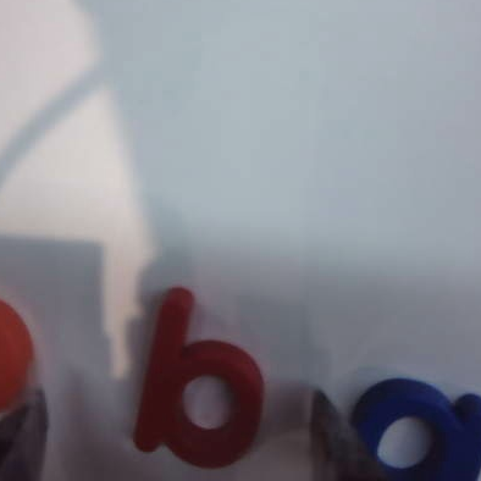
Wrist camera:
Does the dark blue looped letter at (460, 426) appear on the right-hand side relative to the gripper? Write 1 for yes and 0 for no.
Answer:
1
